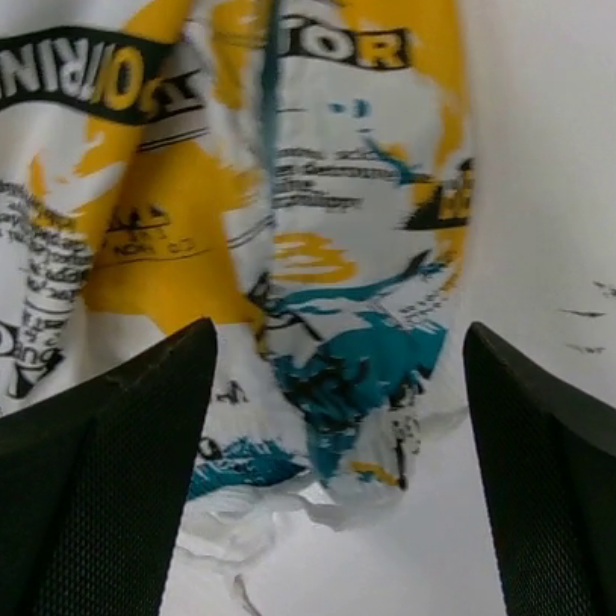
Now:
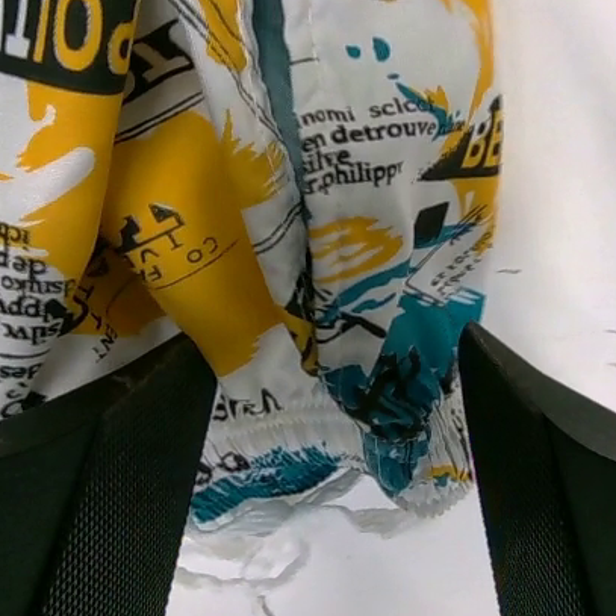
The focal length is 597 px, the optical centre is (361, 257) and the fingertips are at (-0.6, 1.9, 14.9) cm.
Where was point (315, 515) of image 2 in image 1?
[279, 503]
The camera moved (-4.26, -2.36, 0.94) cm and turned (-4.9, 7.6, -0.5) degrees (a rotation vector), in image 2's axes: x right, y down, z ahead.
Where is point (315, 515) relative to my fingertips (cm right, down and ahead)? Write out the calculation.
Match in image 1: (279, 503)
Lens distortion: small
Corrected for the turn = (279, 503) rotated by (4.9, -7.6, 0.5) degrees = (198, 450)
Shift in x = 198 - 315 = -117 px
Pixels from centre = 198 - 361 = -163 px
Depth = (focal length * move right - pixels from centre * move ahead) / shift = (597 * (-4.26) - (-163) * 0.94) / (-117) = (-2543.22 - (-153.22)) / (-117) = -2390 / (-117) = 20.4 cm
Right of the camera = (x - centre x) * depth / focal length = (315 - 361) * 20.4 / 597 = -1.6 cm
Down from the camera = (y - centre y) * depth / focal length = (515 - 257) * 20.4 / 597 = 8.8 cm
From the fingertips = (right, down, depth) - fingertips = (-1.6, 8.8, 20.4) - (-0.6, 1.9, 14.9) = (-1.0, 6.9, 5.5) cm
Would closing now pinch that exact spot? no
